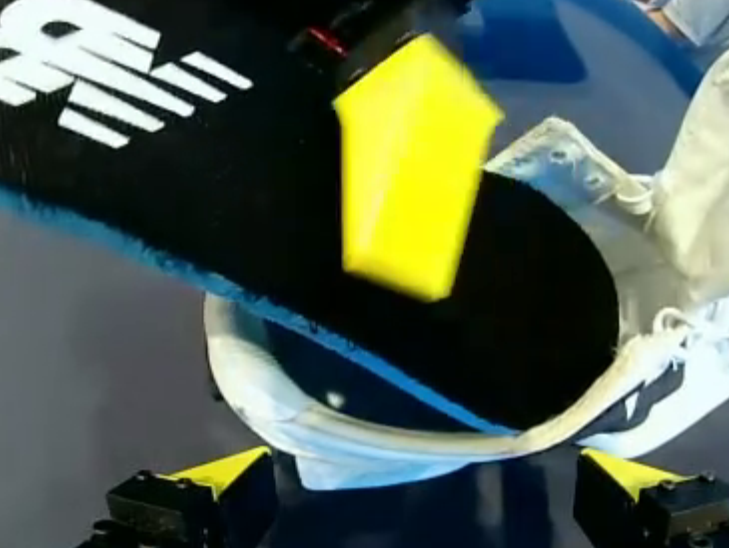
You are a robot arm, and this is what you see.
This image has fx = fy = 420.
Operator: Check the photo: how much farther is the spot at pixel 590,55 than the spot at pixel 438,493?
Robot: It's 0.167 meters deeper.
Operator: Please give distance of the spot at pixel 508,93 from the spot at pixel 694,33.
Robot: Somewhere around 0.729 meters.
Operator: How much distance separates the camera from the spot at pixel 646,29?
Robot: It's about 0.384 meters away.
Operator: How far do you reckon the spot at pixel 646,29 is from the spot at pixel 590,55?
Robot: Somewhere around 0.164 meters.
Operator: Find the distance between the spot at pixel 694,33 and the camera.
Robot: I'd estimate 0.581 meters.
